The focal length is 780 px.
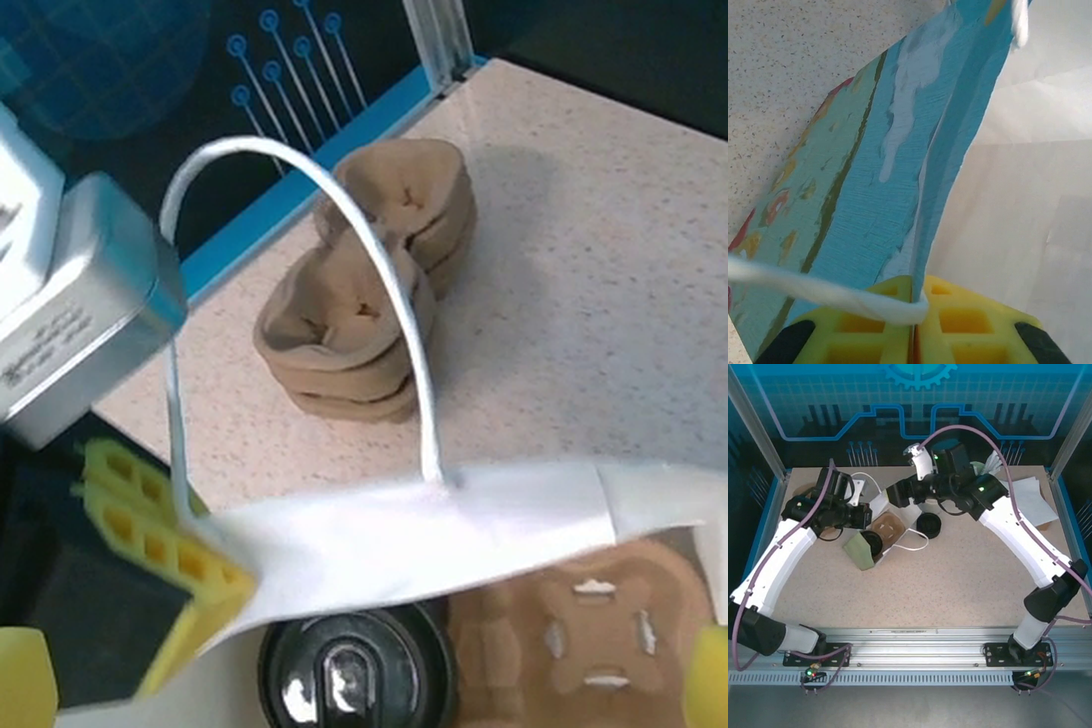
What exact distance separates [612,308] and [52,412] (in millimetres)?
463

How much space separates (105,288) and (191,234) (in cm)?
61.8

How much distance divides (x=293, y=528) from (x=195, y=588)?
33 millimetres

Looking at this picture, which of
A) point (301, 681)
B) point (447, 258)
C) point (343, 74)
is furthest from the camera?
point (343, 74)

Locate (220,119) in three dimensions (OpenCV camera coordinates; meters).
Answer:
(-0.127, -0.217, 0.694)

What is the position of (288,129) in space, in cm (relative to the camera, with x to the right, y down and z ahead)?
(-7.2, -22.3, 74.3)

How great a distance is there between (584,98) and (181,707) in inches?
22.63

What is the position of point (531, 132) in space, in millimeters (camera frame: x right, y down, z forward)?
(144, -201, 677)

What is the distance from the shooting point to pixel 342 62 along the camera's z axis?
0.741 meters

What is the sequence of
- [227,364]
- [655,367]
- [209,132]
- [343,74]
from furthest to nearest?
[343,74], [209,132], [227,364], [655,367]

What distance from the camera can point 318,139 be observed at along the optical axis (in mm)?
770

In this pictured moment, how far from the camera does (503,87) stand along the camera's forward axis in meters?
0.722

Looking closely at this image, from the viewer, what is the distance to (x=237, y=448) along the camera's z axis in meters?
0.581

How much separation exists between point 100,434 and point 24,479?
0.033 m

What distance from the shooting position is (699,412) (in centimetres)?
48.4

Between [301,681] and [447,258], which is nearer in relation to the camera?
[301,681]

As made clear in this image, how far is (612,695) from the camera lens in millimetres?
381

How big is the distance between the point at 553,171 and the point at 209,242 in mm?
326

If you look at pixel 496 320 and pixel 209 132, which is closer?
pixel 496 320

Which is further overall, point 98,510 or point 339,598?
point 339,598

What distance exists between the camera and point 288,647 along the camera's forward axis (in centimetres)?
33.9

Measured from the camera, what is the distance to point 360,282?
522 millimetres

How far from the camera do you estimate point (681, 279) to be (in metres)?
0.544
